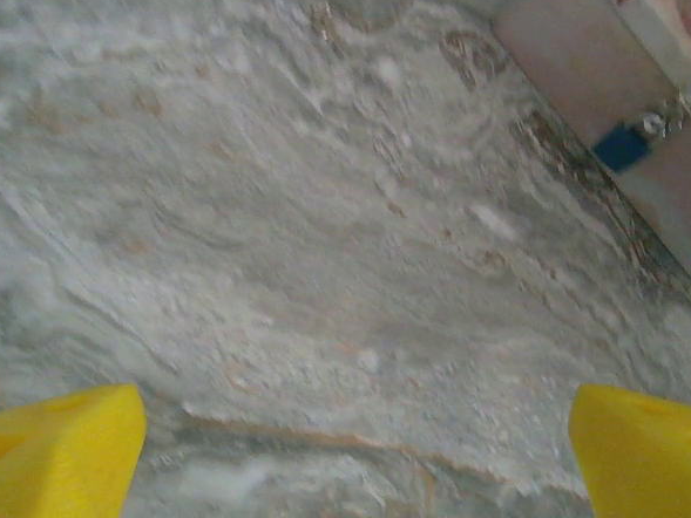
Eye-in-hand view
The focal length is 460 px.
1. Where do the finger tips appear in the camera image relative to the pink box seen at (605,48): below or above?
Below.
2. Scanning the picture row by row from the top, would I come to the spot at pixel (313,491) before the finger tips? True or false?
False.
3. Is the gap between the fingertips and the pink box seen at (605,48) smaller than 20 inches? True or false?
True.
